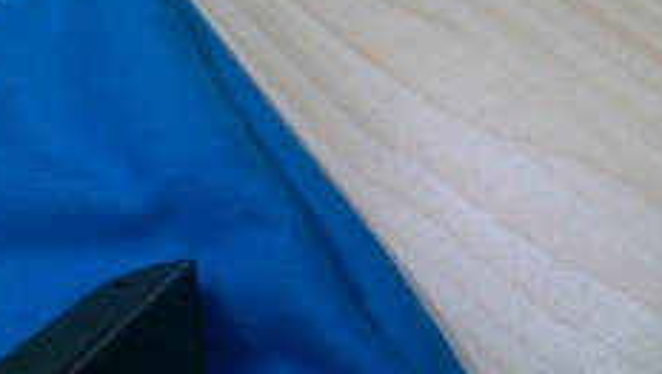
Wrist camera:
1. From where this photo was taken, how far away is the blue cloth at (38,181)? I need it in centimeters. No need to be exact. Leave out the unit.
11
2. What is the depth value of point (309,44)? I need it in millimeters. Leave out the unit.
156
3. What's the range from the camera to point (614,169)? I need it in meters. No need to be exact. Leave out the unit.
0.12
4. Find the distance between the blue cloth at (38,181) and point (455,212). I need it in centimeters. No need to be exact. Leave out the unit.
7
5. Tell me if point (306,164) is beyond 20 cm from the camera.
No.
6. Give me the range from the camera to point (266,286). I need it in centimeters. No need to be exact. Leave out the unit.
9
